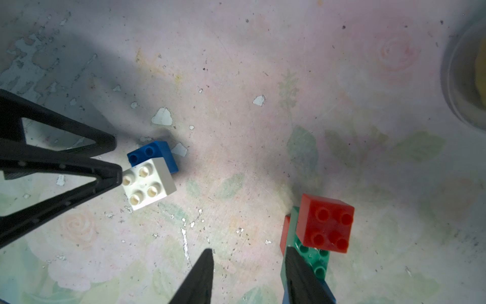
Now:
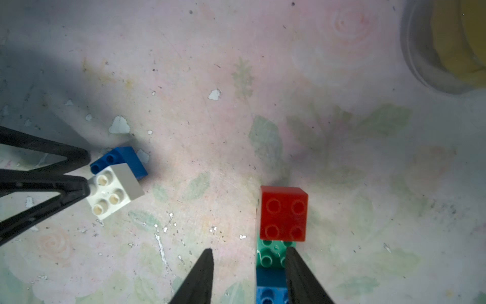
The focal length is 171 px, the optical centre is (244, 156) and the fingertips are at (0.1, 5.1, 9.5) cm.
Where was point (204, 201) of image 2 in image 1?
[235, 202]
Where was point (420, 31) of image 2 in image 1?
[460, 68]
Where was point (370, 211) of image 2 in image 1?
[395, 233]
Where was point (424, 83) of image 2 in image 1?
[459, 117]
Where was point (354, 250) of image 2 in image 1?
[376, 269]
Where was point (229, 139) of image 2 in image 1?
[268, 145]
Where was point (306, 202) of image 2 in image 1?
[352, 215]
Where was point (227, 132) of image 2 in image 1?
[267, 138]
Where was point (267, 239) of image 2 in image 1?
[311, 247]
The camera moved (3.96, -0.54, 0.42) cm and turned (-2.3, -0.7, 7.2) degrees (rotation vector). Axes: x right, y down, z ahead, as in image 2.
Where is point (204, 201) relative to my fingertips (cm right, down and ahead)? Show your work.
Match in image 1: (235, 202)
Lens distortion: small
With the camera's turn undone = (235, 202) rotated by (2.3, 0.7, -7.2) degrees = (243, 195)
Disparity in x = 243 - 204 = 39 px
Pixels from centre = 243 - 244 = -1 px
Depth = (focal length * move right - pixels from centre * move ahead) / disparity = (171 * 3.96 - (-1) * 0.42) / 39 = (677.16 - (-0.42)) / 39 = 677.58 / 39 = 17.4 cm
Right of the camera ~ -4.0 cm
Down from the camera ~ 4.3 cm
Offset = (right, down, depth) - fingertips = (-4.0, 4.3, 17.4) - (0.1, 5.1, 9.5) = (-4.1, -0.8, 7.9) cm
Is that point where the fingertips would close? no
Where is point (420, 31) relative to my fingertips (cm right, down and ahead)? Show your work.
Match in image 1: (460, 68)
Lens distortion: small
With the camera's turn undone = (460, 68) rotated by (2.3, 0.7, -7.2) degrees = (457, 30)
Disparity in x = 457 - 420 = 37 px
Pixels from centre = 457 - 244 = 213 px
Depth = (focal length * move right - pixels from centre * move ahead) / disparity = (171 * 3.96 - 213 * 0.42) / 37 = (677.16 - 89.46) / 37 = 587.7 / 37 = 15.9 cm
Right of the camera ~ 16.4 cm
Down from the camera ~ -10.9 cm
Offset = (right, down, depth) - fingertips = (16.4, -10.9, 15.9) - (0.1, 5.1, 9.5) = (16.3, -16.0, 6.4) cm
Is that point where the fingertips would close? no
